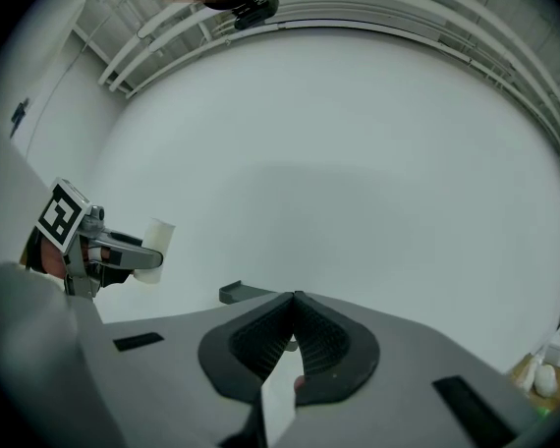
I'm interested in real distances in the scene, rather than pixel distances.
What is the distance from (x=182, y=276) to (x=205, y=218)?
0.624 ft

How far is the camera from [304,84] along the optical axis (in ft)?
1.436

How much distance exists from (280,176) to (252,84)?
0.528 m

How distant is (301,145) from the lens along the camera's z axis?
1.249ft

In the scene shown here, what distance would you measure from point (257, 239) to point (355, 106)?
515 mm

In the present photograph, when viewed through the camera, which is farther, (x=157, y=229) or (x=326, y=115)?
(x=326, y=115)

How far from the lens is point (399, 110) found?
1.082ft

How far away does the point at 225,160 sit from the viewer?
434mm

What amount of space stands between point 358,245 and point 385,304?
15.1cm

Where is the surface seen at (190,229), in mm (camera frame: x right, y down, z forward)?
(-270, 18, 416)

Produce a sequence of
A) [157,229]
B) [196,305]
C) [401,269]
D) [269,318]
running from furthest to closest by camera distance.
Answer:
[196,305]
[401,269]
[157,229]
[269,318]

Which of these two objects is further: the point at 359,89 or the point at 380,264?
the point at 359,89

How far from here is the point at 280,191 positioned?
14.49 inches

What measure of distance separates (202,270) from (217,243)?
0.090 meters

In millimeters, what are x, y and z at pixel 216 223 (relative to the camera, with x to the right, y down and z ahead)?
(-174, -1, 396)

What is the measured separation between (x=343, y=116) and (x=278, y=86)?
1.022 feet

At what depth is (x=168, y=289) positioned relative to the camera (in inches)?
15.92

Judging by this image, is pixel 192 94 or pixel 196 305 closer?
pixel 196 305

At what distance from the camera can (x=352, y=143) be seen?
1.139ft

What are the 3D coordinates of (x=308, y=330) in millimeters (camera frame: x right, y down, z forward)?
(17, 69, 83)

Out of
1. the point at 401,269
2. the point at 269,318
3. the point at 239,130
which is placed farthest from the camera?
the point at 239,130

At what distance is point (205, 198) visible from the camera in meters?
0.422

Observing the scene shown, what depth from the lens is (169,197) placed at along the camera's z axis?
18.43 inches
